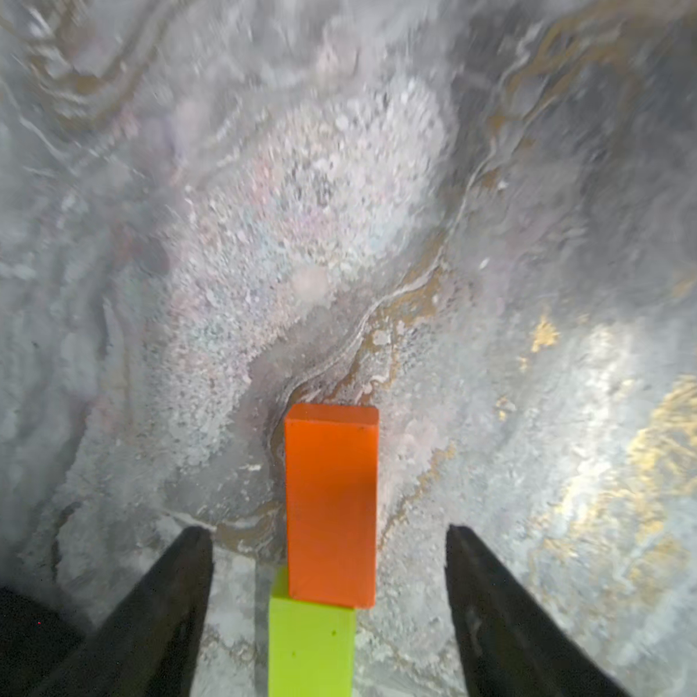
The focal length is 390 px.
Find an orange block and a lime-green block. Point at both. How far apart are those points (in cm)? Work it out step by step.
Orange block: pixel (331, 504), depth: about 12.4 cm
Lime-green block: pixel (310, 646), depth: about 13.6 cm
Offset in the image plane: about 5.2 cm
Depth offset = 13.6 - 12.4 = 1.2 cm
Total distance = sqrt(offset in the image plane^2 + depth offset^2) = sqrt(5.2^2 + 1.2^2) = 5.3 cm
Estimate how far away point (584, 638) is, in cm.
13.4
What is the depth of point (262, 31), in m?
0.115
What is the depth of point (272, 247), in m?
0.126
